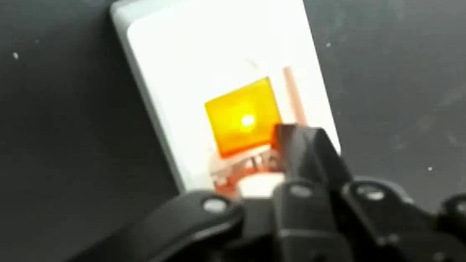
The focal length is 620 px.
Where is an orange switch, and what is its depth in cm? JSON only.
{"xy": [240, 117], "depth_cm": 18.4}
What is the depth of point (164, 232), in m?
0.111
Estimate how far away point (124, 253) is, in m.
0.105
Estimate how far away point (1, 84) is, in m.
0.202
